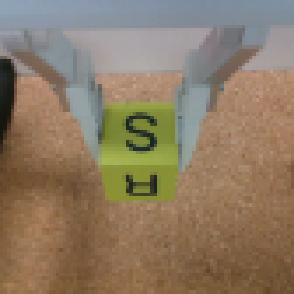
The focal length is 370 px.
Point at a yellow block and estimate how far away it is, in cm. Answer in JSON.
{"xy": [138, 159], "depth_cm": 16.7}
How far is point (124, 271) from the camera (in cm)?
32.6
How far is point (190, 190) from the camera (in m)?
0.371
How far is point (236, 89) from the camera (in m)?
0.452
